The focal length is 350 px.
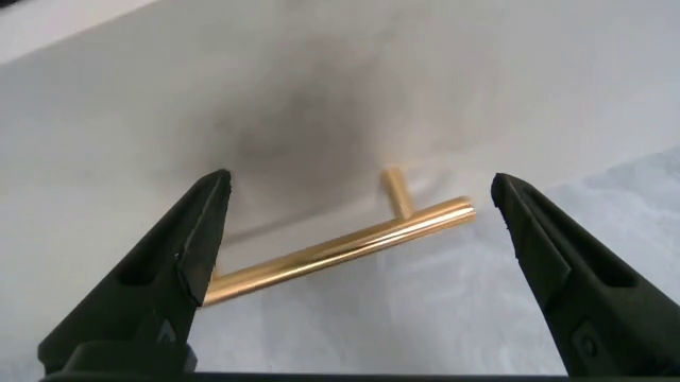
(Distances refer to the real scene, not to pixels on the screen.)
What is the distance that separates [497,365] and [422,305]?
13.3 cm

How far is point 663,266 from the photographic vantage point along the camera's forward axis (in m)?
0.49

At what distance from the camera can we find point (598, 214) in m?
0.53

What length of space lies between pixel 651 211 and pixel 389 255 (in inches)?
15.66

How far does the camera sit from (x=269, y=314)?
0.60 meters

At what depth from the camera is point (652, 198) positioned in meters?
0.52

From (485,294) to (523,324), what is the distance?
0.06 metres

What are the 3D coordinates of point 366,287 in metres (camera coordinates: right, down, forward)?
(0.048, 0.166, 0.586)

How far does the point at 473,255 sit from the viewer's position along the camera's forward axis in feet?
1.82

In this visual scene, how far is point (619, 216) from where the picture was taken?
52.3 cm

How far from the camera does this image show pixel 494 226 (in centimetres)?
56.1

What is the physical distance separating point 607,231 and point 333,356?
1.530ft

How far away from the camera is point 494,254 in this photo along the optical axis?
0.55m

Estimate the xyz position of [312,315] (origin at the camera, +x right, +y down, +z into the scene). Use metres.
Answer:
(-0.042, 0.217, 0.592)

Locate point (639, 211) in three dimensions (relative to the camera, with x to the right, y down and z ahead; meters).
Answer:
(0.456, 0.035, 0.519)

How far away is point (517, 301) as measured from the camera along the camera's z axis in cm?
51.9

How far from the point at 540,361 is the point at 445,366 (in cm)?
13.2

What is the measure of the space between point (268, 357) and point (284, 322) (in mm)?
63
